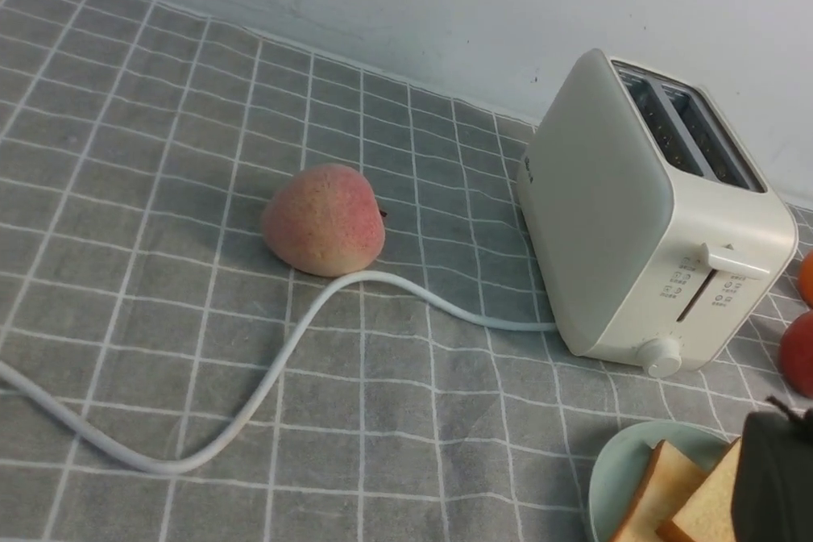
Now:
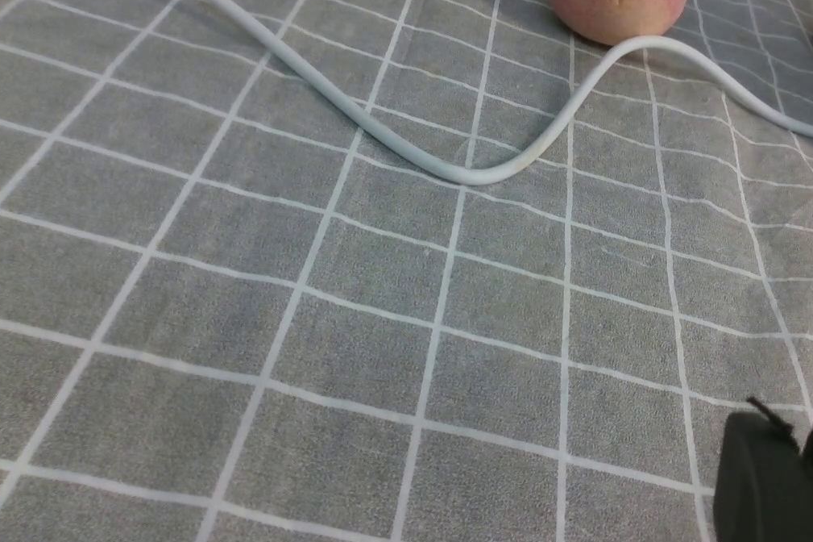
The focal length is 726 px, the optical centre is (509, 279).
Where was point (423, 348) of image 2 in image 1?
out of view
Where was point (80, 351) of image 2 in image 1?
out of view
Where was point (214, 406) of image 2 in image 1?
out of view
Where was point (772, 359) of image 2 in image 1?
out of view
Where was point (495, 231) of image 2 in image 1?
[201, 516]
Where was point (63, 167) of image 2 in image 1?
out of view
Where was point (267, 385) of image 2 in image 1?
out of view
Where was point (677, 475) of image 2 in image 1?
out of view
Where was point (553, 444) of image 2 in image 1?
out of view
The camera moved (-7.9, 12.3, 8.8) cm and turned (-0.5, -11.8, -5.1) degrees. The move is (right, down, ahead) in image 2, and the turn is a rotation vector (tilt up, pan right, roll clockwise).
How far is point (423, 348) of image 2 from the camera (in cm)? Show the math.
In image 1: out of view, so can't triangulate
Depth by eye ~ 24.4 cm
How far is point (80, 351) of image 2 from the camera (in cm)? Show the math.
In image 1: out of view, so can't triangulate
Depth by eye ~ 19.5 cm
